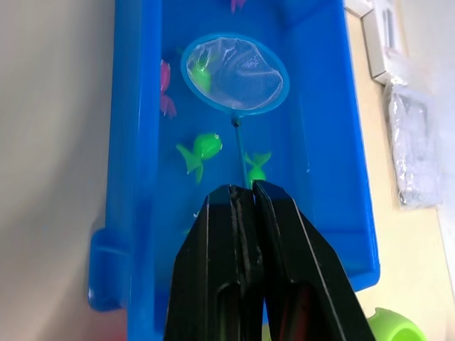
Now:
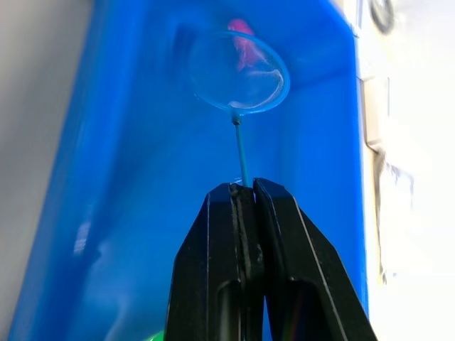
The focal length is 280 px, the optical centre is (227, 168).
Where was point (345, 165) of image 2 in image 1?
[341, 84]
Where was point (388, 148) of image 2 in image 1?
[395, 80]
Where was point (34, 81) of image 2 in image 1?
[80, 44]
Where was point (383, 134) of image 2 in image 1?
[388, 67]
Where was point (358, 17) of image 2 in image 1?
out of view
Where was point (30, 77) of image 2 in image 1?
[77, 42]
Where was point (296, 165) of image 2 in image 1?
[299, 94]
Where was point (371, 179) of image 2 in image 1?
[380, 110]
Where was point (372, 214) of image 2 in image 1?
[385, 142]
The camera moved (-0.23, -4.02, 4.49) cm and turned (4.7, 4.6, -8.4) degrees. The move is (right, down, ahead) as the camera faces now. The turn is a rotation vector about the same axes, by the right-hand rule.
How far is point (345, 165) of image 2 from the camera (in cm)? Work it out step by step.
In image 1: (341, 84)
Lens distortion: small
Without the rotation = (341, 84) rotated by (-4.7, -4.6, 8.4) degrees = (323, 125)
Parallax in y = 125 - 165 = -40 px
Pixels from centre = 125 - 168 = -43 px
Depth = (focal length * move down - pixels from centre * move ahead) / parallax = (280 * (-4.02) - (-43) * 4.49) / (-40) = (-1125.6 - (-193.07)) / (-40) = -932.53 / (-40) = 23.3 cm
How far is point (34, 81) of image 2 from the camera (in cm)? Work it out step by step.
In image 1: (80, 44)
Lens distortion: small
Without the rotation = (80, 44) rotated by (-4.7, -4.6, 8.4) degrees = (75, 44)
Parallax in x = 75 - 34 = 41 px
Pixels from centre = 75 - 227 = -152 px
Depth = (focal length * move right - pixels from centre * move ahead) / parallax = (280 * (-0.23) - (-152) * 4.49) / 41 = (-64.4 - (-682.48)) / 41 = 618.08 / 41 = 15.1 cm
